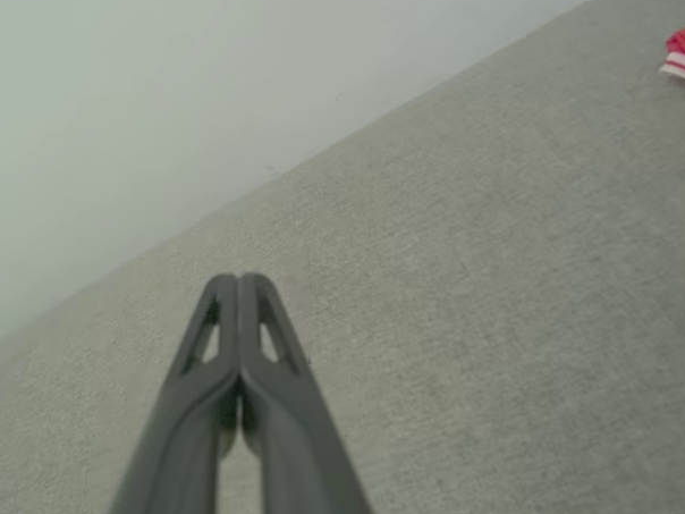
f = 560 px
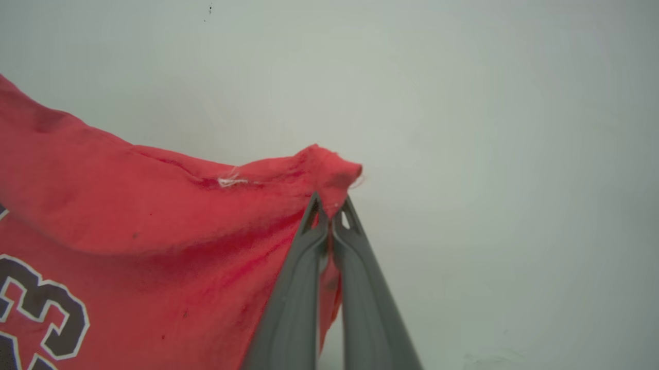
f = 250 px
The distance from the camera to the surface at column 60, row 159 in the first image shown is 61.7 centimeters.
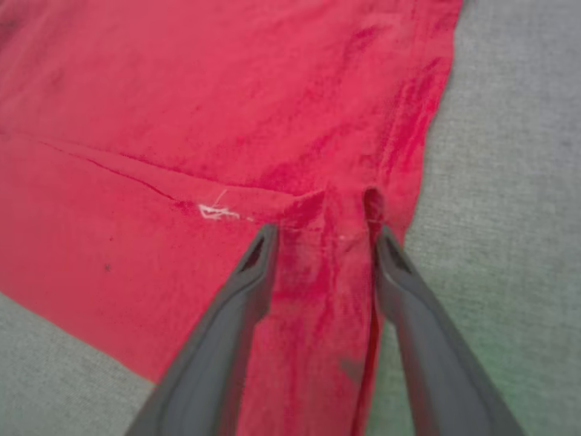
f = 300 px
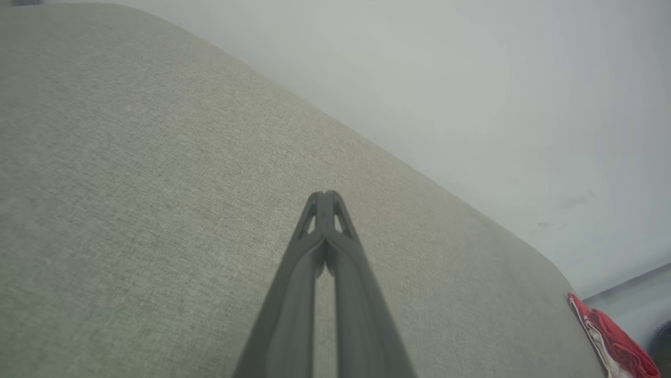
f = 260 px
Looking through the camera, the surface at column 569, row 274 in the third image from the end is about 35.0 centimeters away.
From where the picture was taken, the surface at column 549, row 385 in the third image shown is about 8.2 centimeters away.
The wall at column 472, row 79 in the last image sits 56.0 centimeters from the camera.
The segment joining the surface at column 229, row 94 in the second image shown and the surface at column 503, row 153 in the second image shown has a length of 51.0 centimeters.
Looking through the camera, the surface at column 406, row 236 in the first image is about 30.6 centimeters away.
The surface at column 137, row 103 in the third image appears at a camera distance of 17.6 centimeters.
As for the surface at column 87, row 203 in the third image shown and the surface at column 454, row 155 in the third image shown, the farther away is the surface at column 87, row 203 in the third image shown.
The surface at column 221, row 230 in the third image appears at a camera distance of 13.2 centimeters.
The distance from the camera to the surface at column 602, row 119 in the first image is 30.6 centimeters.
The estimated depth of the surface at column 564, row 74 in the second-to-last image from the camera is 10.8 centimeters.
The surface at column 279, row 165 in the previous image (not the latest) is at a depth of 13.3 centimeters.
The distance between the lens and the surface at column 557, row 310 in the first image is 23.1 centimeters.
